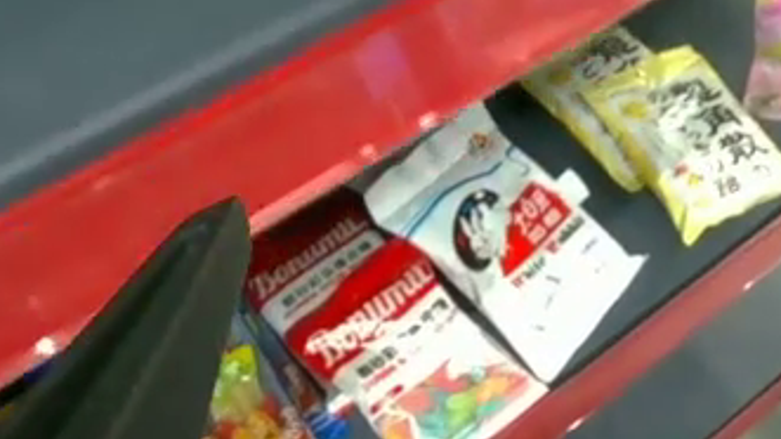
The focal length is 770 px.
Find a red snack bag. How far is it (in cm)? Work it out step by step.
Position in the image: (404, 355)
Endpoints: (362, 407), (467, 315)
Size in the image = √((467 − 362)² + (407 − 315)²) = 140 px
Physical size ≈ 10.6 cm
Depth = focal length × physical size ÷ size in the image = 770 × 10.6 ÷ 140 = 58.3 cm
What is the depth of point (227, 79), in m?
0.221
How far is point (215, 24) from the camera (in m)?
0.231
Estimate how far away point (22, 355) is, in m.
0.213
